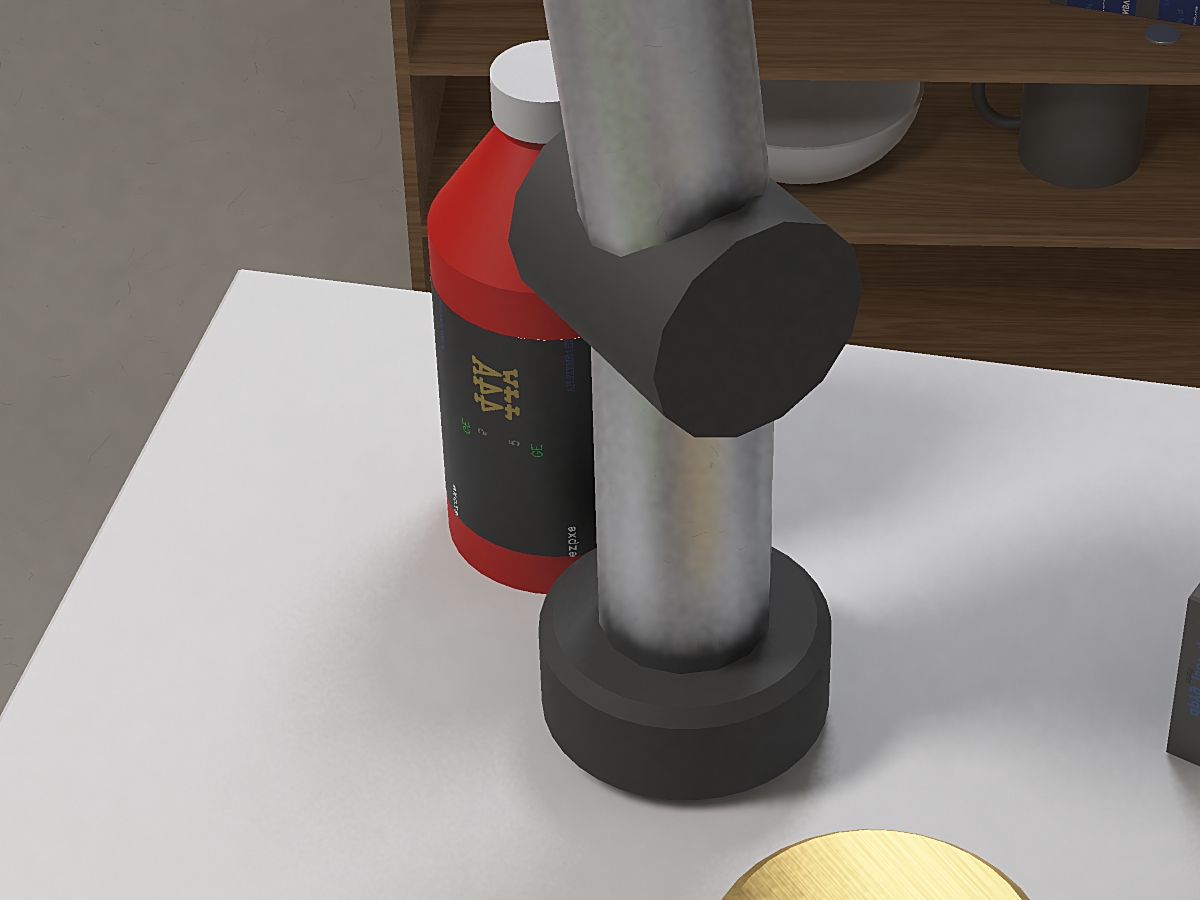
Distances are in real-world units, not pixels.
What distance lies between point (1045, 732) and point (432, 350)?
0.811 ft

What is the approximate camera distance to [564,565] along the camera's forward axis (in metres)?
0.862

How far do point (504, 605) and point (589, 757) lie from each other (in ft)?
0.250

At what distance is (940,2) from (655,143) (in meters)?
1.413

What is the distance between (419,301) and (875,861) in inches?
12.11

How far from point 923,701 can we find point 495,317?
0.526ft

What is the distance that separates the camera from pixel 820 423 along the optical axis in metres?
0.927

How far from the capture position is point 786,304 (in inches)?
28.12

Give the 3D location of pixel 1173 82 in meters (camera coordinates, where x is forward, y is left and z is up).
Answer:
(1.989, -0.380, 0.244)

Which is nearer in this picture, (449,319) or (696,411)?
(696,411)

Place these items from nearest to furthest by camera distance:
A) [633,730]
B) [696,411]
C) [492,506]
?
[696,411] → [633,730] → [492,506]

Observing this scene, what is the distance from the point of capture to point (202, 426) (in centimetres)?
93.2

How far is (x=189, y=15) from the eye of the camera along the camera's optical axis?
9.322 feet

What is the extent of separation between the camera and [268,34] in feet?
9.228

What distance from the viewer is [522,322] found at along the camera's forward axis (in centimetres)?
80.6

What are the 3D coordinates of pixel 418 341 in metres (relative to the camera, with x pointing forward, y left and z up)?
(0.962, 0.058, 0.035)

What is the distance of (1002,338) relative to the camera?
7.235ft

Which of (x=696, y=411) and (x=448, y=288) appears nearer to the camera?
(x=696, y=411)

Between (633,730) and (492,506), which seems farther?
(492,506)

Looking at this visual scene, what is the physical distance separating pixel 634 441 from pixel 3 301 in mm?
1833

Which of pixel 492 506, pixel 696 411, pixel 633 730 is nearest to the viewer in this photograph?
pixel 696 411

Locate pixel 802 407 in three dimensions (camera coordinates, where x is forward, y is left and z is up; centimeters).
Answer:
(93.3, -6.3, 1.3)

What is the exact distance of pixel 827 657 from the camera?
0.806m
